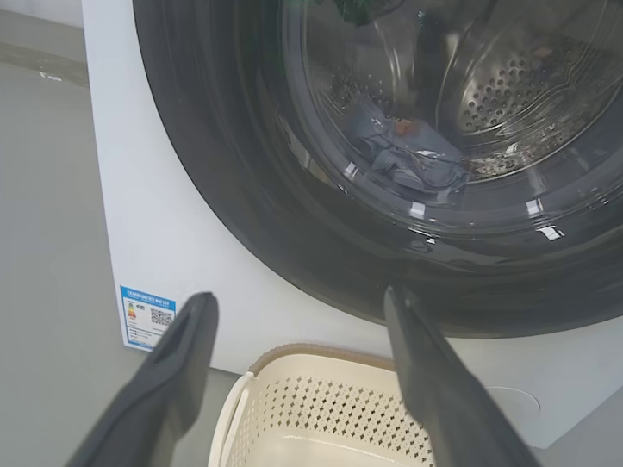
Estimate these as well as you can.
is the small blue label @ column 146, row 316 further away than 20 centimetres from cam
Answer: Yes
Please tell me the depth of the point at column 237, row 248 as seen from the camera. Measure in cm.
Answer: About 40.7 centimetres
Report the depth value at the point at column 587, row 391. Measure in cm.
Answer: About 45.8 centimetres
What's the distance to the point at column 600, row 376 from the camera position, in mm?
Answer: About 440 millimetres
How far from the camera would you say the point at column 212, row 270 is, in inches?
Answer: About 16.9 inches
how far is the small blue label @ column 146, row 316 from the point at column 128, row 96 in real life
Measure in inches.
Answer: About 10.4 inches
